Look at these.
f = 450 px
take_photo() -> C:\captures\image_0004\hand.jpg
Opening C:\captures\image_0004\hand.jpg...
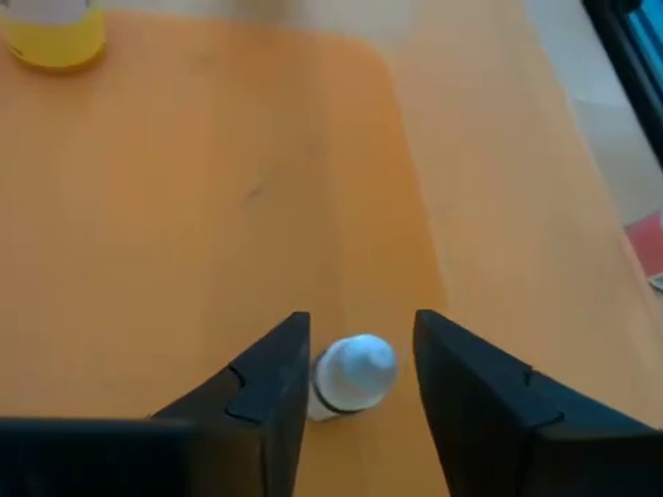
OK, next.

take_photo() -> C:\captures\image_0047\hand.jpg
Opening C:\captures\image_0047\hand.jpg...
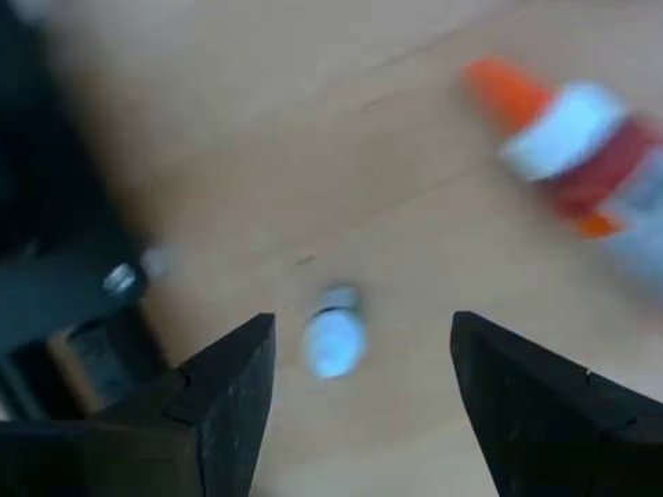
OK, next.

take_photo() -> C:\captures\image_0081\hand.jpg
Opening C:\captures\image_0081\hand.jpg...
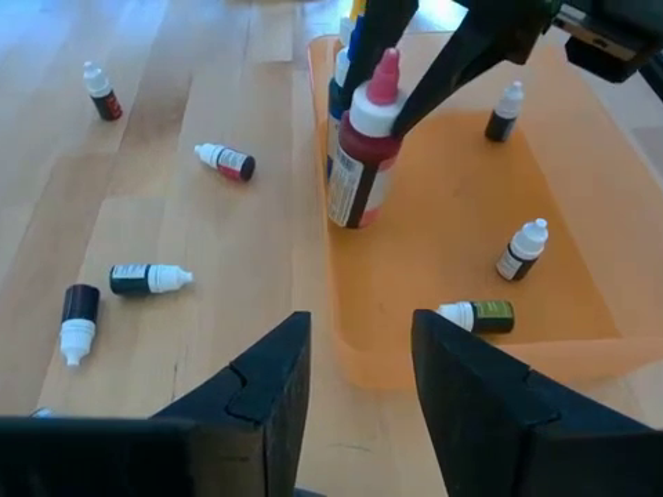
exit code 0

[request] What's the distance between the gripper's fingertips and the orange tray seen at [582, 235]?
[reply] 10.4 in
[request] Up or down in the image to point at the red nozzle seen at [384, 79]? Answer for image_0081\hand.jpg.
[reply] up
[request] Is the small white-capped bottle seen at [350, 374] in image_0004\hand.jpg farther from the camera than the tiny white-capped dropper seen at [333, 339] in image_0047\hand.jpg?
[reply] nope
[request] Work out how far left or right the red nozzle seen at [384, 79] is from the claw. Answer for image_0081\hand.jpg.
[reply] 1.0 in to the right
